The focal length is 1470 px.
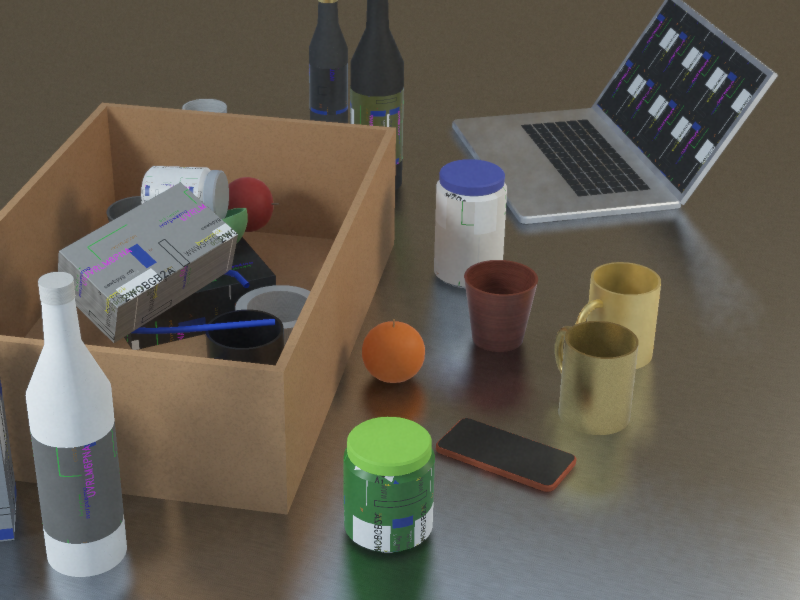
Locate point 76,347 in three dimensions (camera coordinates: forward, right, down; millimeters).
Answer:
(1298, -286, 42)

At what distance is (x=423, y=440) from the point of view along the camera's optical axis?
55.43 inches

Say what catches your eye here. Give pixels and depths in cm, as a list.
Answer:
- jar [388,484]: 138.0 cm
- box [148,260]: 155.2 cm

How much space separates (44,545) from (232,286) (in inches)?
17.34

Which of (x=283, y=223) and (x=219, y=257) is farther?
(x=283, y=223)

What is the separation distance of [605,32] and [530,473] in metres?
1.410

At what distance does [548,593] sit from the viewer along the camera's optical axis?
1.381 meters

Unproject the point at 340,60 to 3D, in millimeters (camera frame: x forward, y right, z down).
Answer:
(2236, -91, -365)

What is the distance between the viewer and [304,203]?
6.472ft

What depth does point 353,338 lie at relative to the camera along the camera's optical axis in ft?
5.747

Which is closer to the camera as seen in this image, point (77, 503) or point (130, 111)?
point (77, 503)

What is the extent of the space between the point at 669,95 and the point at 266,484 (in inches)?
41.24

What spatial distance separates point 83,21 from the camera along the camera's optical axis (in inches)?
108.17

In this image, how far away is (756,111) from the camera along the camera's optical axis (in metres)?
2.417

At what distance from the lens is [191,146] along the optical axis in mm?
1961

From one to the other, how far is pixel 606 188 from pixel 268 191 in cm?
52.8

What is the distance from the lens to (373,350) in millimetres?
1658

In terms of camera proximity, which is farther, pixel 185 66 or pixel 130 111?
pixel 185 66
